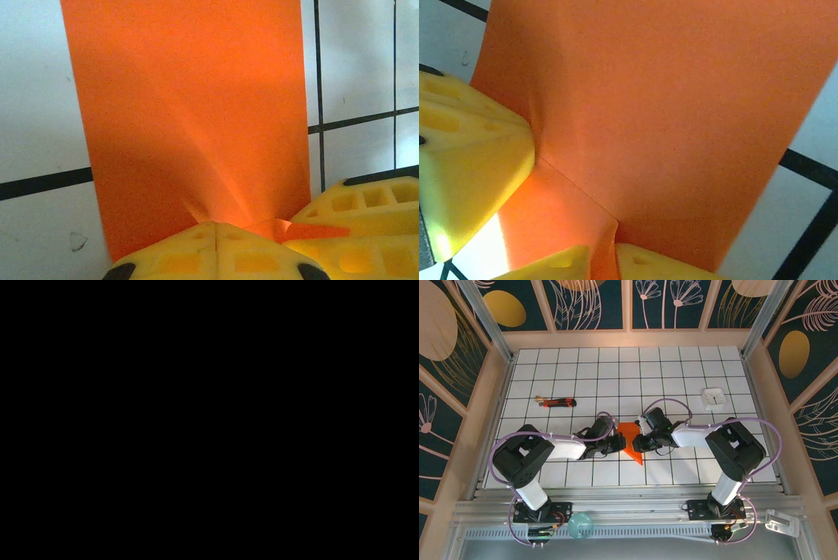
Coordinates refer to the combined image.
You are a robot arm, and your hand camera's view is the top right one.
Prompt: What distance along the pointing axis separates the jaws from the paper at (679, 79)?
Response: That'd be 10 mm.

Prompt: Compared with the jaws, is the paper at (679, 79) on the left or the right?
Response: My answer: right.

